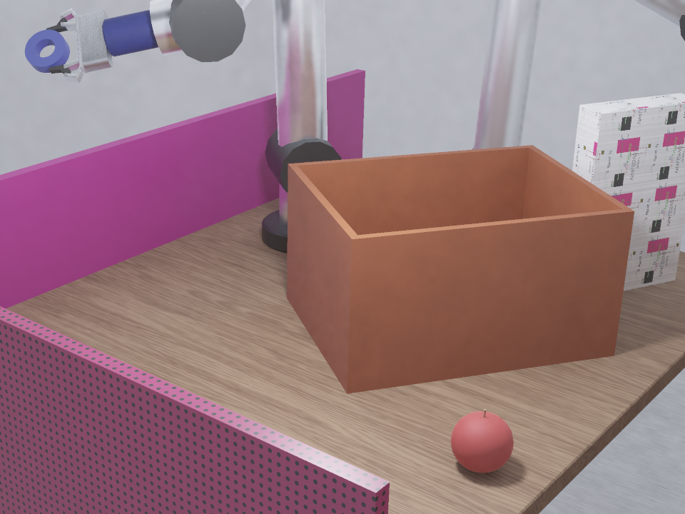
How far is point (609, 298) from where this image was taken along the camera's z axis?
1529mm

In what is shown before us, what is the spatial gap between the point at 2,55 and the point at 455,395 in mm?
3098

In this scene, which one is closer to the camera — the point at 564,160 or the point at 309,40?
the point at 309,40

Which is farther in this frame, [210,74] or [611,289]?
[210,74]

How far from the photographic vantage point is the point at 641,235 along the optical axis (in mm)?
1745

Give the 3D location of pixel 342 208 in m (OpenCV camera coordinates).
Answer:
(-0.001, -0.073, 1.674)

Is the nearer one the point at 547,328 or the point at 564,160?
the point at 547,328

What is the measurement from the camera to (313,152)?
5.959 ft

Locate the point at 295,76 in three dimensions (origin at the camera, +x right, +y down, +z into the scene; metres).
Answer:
(-0.076, -0.291, 1.780)

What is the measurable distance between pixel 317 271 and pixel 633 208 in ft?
1.735

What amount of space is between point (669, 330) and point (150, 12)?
906mm

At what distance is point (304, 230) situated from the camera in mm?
1579

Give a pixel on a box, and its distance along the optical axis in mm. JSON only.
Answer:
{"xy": [639, 175], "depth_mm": 1696}

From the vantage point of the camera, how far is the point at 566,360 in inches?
60.99

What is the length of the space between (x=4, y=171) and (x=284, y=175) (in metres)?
2.711

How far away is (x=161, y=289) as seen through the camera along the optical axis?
68.33 inches

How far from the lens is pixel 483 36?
161.17 inches

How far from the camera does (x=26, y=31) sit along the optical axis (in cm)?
403.2
